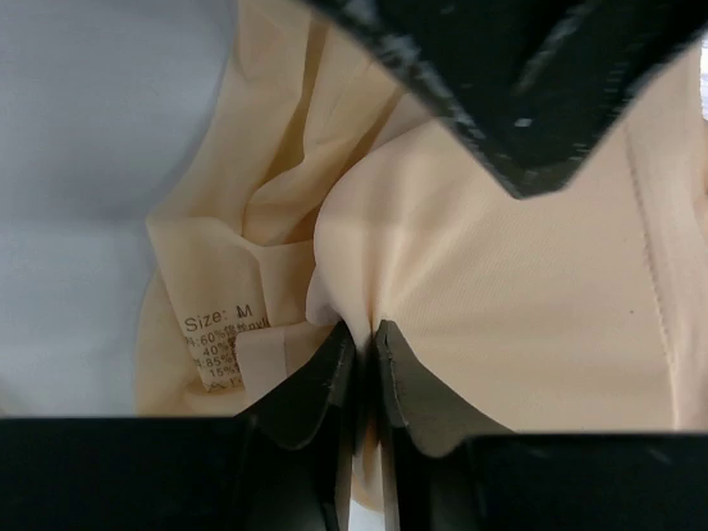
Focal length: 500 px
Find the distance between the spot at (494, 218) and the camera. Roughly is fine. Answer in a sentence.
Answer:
Relative to the camera, the spot at (494, 218) sits at a depth of 16 centimeters.
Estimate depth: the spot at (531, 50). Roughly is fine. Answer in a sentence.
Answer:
The range from the camera to the spot at (531, 50) is 6 centimeters.
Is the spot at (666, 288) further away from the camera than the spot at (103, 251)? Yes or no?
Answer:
yes
